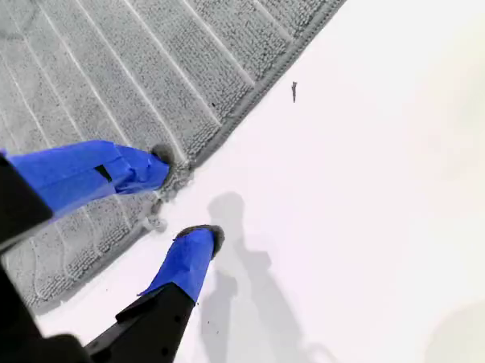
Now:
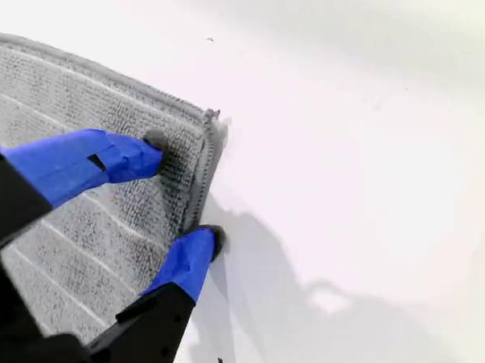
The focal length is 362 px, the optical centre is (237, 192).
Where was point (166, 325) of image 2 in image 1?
on the gripper
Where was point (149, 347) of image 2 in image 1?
on the gripper
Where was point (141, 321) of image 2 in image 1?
on the gripper
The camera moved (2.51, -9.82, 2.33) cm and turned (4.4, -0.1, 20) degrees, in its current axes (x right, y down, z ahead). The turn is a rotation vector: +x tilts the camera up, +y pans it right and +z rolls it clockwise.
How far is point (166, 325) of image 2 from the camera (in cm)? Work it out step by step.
Same point in image 1: it moves with the camera, so can't triangulate
Estimated depth ≈ 8.9 cm
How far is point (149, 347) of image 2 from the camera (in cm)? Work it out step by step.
Same point in image 1: it moves with the camera, so can't triangulate
Estimated depth ≈ 8.2 cm
